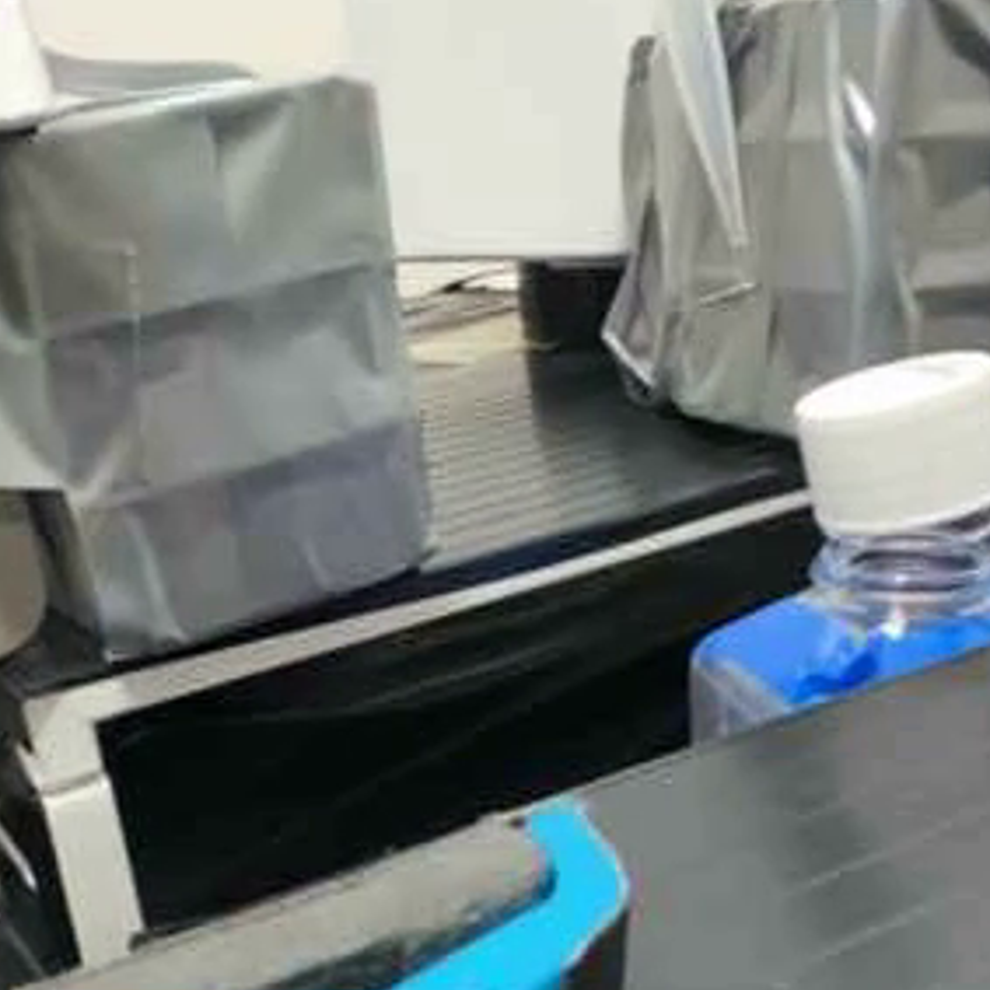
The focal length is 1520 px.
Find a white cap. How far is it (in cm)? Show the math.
Position in the image: (907, 439)
Endpoints: (891, 366), (924, 523)
Size in the image = sqrt((924 - 891)^2 + (523 - 366)^2) = 160 px
Real size: about 3.3 cm
Distance = focal length * real size / size in the image = 1520 * 3.3 / 160 = 31.4 cm
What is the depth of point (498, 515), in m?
0.41
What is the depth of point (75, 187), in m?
0.31
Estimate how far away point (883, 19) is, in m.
0.37
